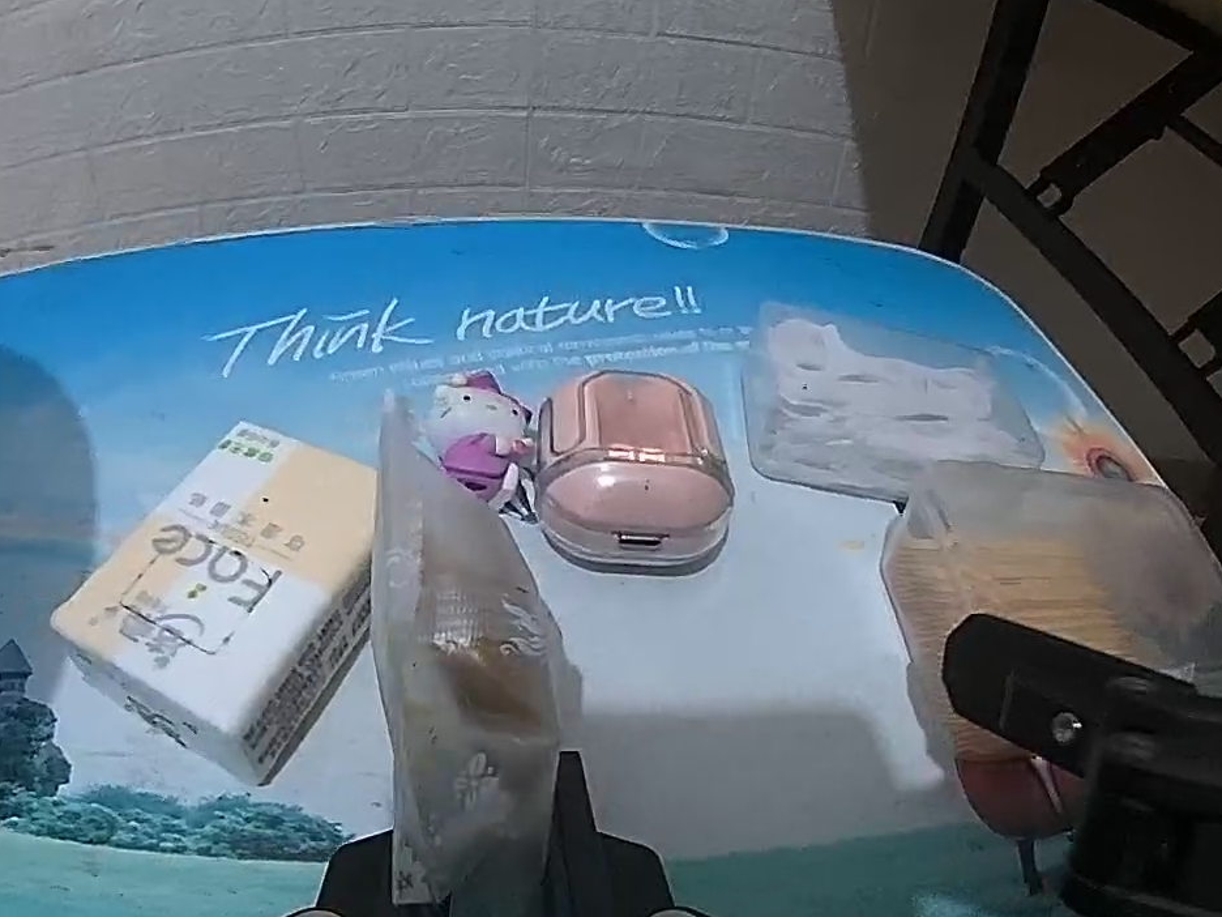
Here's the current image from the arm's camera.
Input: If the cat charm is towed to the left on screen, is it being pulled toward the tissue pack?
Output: yes
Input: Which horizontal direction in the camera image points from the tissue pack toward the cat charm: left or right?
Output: right
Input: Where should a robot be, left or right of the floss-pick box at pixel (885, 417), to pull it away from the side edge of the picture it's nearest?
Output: left
